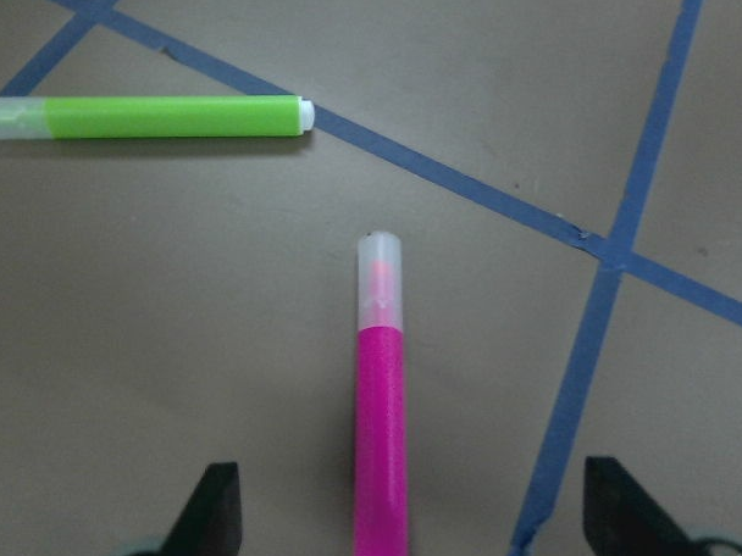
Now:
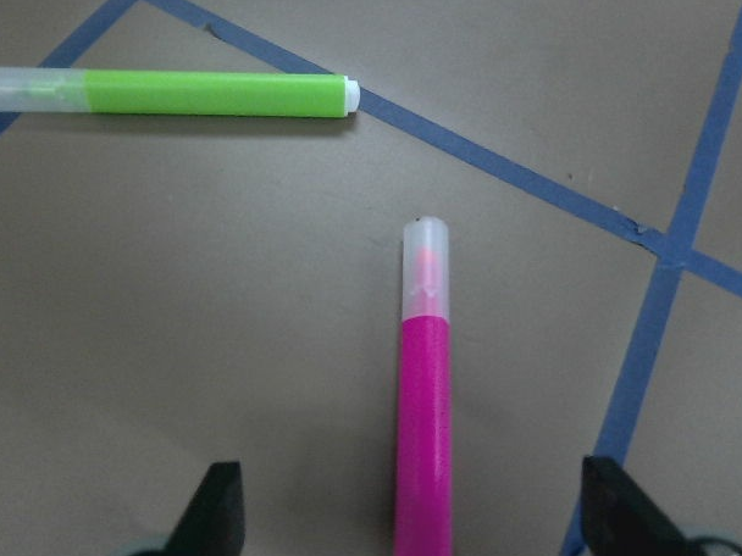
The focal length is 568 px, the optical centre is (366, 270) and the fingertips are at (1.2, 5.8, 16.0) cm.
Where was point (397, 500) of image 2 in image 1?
[356, 495]
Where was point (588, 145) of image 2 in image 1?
[534, 155]
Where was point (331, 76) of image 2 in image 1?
[286, 96]
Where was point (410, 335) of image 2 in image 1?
[365, 345]
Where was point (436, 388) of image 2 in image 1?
[390, 395]
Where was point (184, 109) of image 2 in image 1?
[144, 132]
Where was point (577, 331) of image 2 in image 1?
[525, 333]
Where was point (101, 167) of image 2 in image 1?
[65, 191]
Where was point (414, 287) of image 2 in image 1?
[368, 299]
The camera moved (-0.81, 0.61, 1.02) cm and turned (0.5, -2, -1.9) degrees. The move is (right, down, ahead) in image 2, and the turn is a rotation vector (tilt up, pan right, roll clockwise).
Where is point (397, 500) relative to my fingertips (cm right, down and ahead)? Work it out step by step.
Match in image 1: (356, 495)
Lens distortion: small
Without the rotation = (356, 495) rotated by (-0.5, 2, 1.9) degrees = (368, 501)
Disparity in x = 368 - 397 = -29 px
Pixels from centre = 368 - 366 = 2 px
Depth = (focal length * move right - pixels from centre * move ahead) / disparity = (568 * (-0.81) - 2 * 1.02) / (-29) = (-460.08 - 2.04) / (-29) = -462.12 / (-29) = 15.9 cm
Right of the camera = (x - centre x) * depth / focal length = (397 - 366) * 15.9 / 568 = 0.9 cm
Down from the camera = (y - centre y) * depth / focal length = (500 - 270) * 15.9 / 568 = 6.4 cm
Offset = (right, down, depth) - fingertips = (0.9, 6.4, 15.9) - (1.2, 5.8, 16.0) = (-0.3, 0.6, -0.1) cm
Between the fingers? yes
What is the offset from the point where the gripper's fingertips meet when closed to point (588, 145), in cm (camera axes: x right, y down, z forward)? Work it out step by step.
Match in image 1: (534, 155)
Lens distortion: small
Without the rotation = (534, 155) rotated by (-0.5, 2, 1.9) degrees = (559, 165)
Disparity in x = 559 - 588 = -29 px
Pixels from centre = 559 - 366 = 193 px
Depth = (focal length * move right - pixels from centre * move ahead) / disparity = (568 * (-0.81) - 193 * 1.02) / (-29) = (-460.08 - 196.86) / (-29) = -656.94 / (-29) = 22.7 cm
Right of the camera = (x - centre x) * depth / focal length = (588 - 366) * 22.7 / 568 = 8.9 cm
Down from the camera = (y - centre y) * depth / focal length = (145 - 270) * 22.7 / 568 = -5.0 cm
Offset = (right, down, depth) - fingertips = (8.9, -5.0, 22.7) - (1.2, 5.8, 16.0) = (7.7, -10.8, 6.7) cm
Between the fingers? no
